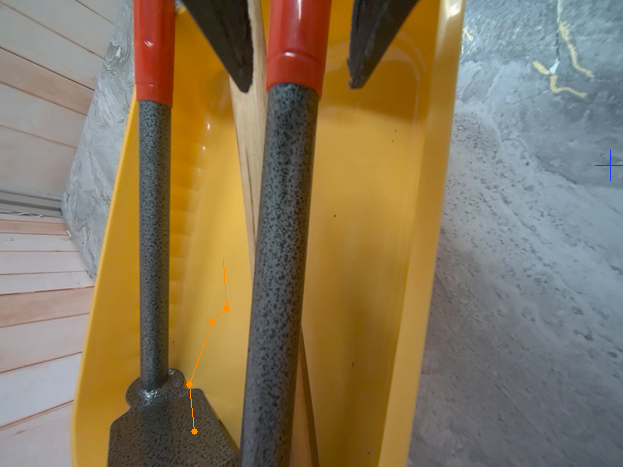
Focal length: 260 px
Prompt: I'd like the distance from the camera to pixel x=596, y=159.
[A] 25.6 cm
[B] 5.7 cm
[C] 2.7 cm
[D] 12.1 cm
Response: [D]

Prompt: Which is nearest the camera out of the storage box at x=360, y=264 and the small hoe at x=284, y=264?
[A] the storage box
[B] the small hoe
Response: [B]

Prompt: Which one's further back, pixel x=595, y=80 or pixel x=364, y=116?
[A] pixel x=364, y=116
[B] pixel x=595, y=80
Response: [A]

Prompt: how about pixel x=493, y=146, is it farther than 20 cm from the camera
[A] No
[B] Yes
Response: [A]

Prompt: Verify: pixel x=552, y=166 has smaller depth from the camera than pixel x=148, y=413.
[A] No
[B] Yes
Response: [B]

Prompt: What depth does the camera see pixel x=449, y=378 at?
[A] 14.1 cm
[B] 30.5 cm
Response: [A]

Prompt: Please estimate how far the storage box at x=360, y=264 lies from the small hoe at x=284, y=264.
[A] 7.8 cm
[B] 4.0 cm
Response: [A]

